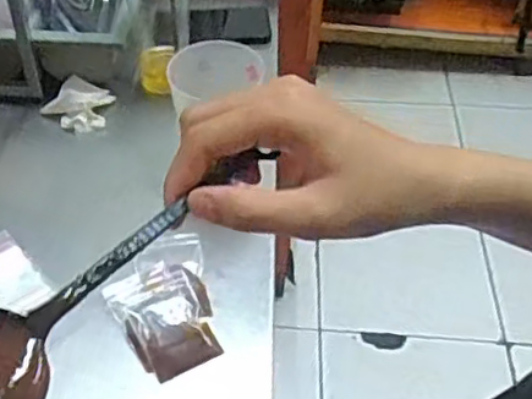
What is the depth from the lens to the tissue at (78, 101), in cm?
93.6
